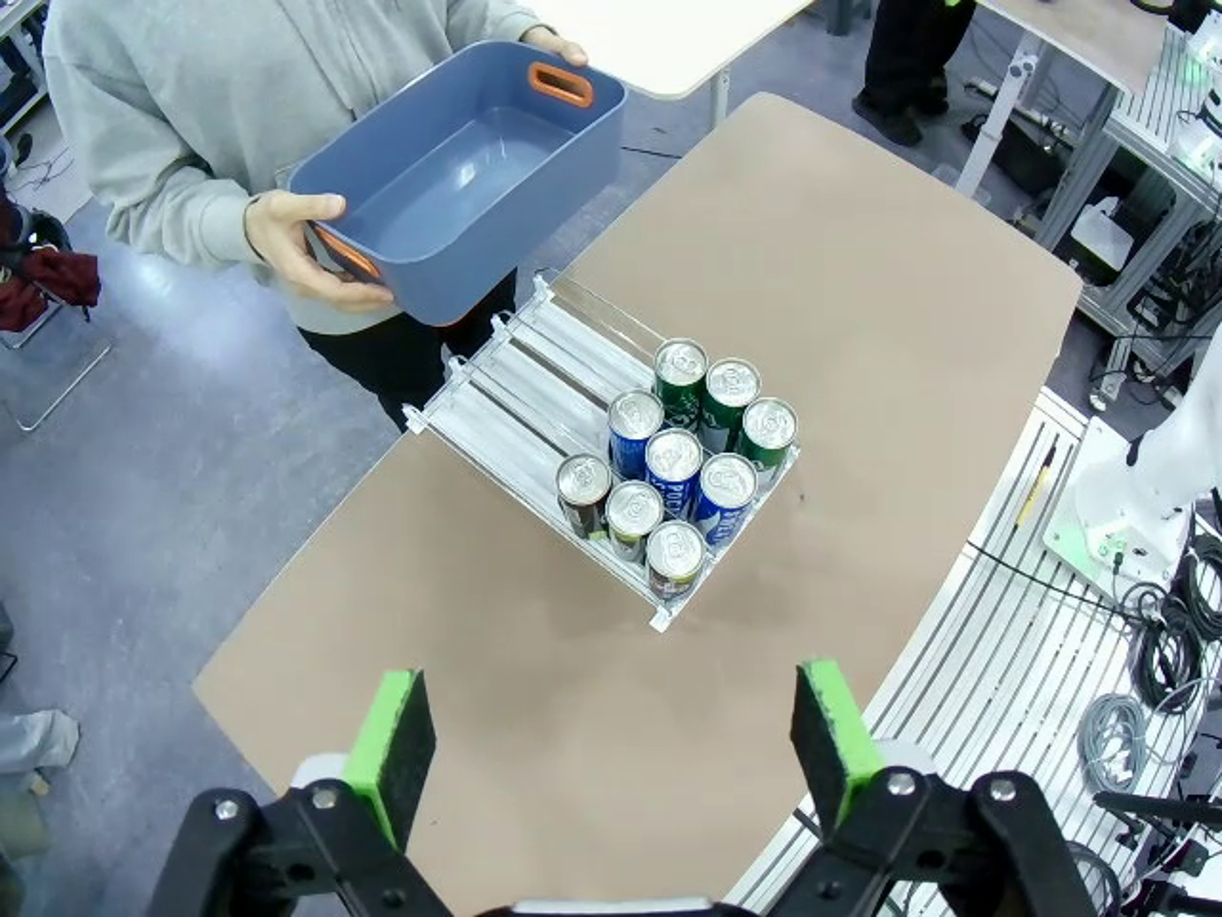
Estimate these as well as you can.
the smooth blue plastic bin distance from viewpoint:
64.6 cm
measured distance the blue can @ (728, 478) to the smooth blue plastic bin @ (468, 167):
40.4 cm
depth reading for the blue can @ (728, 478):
59.7 cm
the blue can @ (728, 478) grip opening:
4.7 cm
